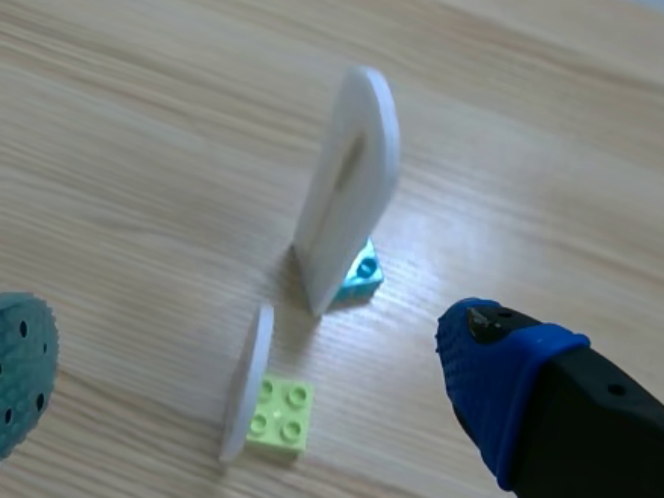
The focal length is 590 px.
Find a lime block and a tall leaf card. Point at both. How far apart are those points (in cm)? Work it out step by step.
Lime block: pixel (282, 412), depth ≈ 29.6 cm
Tall leaf card: pixel (347, 194), depth ≈ 25.2 cm
Difference across the image ≈ 10.5 cm
Depth difference = 29.6 − 25.2 = 4.4 cm
Distance = √(difference across the image² + depth difference²) = √(10.5² + 4.4²) = 11.4 cm
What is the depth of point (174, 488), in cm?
28.6
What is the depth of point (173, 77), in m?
0.370
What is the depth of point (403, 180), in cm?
36.8
